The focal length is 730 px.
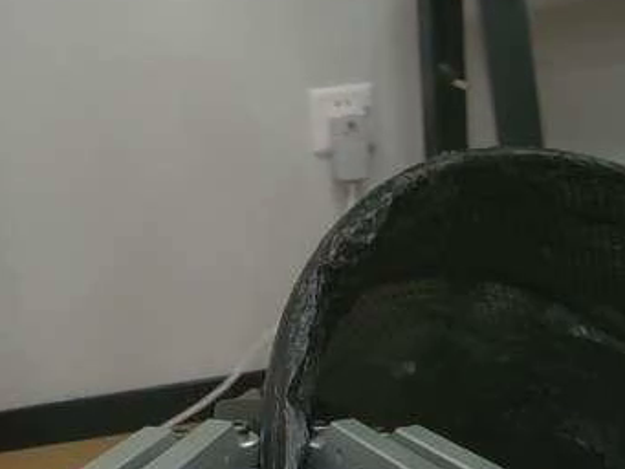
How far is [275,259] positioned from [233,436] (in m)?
0.808

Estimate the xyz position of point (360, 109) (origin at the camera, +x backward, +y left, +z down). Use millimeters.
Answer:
(-949, -59, -161)

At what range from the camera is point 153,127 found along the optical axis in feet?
2.959

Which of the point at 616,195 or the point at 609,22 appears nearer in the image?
the point at 616,195

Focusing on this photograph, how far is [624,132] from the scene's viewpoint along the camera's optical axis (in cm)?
105.6

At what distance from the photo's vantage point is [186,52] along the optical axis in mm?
893

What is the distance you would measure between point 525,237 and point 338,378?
86mm

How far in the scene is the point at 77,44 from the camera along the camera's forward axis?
0.860 metres

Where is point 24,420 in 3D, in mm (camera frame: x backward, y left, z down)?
(-931, 387, 251)

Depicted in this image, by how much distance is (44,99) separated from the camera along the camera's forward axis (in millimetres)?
864

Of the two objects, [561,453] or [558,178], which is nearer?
[558,178]

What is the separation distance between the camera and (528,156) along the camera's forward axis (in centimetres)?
24.6

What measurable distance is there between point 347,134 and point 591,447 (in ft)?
2.210

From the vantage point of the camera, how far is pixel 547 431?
29.1cm

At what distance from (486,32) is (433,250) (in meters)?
0.493

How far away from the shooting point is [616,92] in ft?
3.418

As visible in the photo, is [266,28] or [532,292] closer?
[532,292]

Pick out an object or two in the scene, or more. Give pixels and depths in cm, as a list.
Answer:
- white wall outlet (343, 127): 92.8 cm
